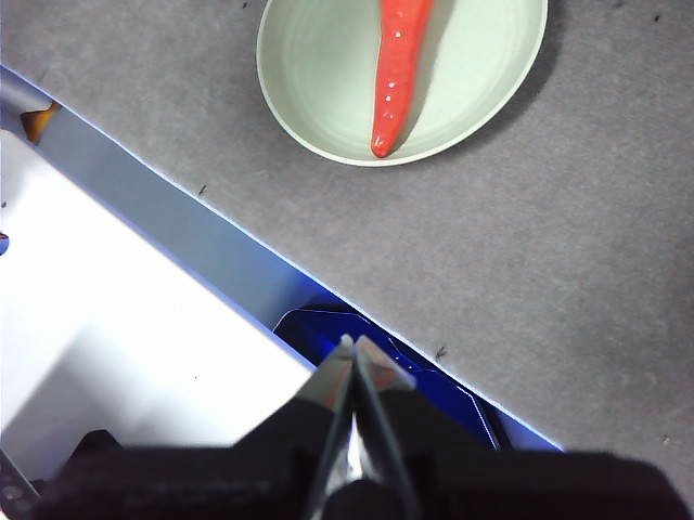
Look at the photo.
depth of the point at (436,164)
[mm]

333 millimetres.

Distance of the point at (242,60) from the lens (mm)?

398 millimetres.

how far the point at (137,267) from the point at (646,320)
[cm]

35.5 centimetres.

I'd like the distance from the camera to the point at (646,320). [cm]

27.6 centimetres.

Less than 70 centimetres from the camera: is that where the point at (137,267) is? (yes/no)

Yes.

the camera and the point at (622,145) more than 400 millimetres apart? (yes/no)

No.

